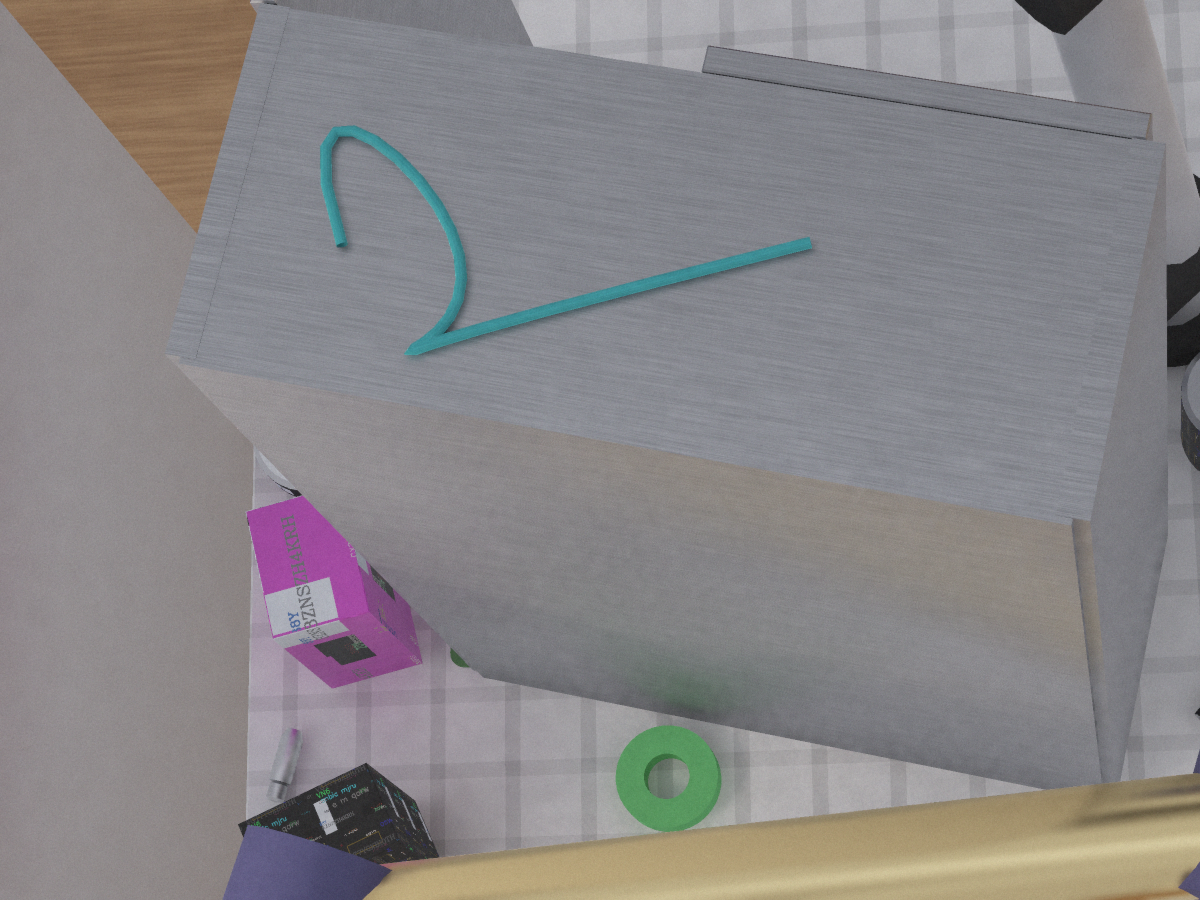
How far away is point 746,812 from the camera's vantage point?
7.518ft

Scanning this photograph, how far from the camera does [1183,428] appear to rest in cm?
225.8

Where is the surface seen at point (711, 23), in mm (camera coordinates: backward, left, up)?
(-2457, -83, 318)

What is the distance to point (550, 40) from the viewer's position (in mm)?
2475

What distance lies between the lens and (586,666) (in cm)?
220.6

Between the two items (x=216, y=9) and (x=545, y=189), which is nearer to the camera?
(x=545, y=189)

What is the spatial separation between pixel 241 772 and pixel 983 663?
4.324ft

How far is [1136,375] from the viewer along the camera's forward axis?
1.669m

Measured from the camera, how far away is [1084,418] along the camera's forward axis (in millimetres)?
1546

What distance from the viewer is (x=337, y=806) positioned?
2.185 meters

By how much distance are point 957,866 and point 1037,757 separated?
0.258 meters

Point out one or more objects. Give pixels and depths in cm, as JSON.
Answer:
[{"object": "box", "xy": [328, 597], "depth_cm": 221.1}]

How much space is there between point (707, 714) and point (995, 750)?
22.3 cm

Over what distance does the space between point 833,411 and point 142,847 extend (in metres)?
1.335

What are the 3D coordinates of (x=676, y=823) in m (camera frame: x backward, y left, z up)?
(-2.278, -0.053, -0.258)

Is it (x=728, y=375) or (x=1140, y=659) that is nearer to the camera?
(x=728, y=375)

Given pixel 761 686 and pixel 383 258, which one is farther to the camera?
pixel 761 686

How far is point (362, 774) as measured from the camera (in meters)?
2.188
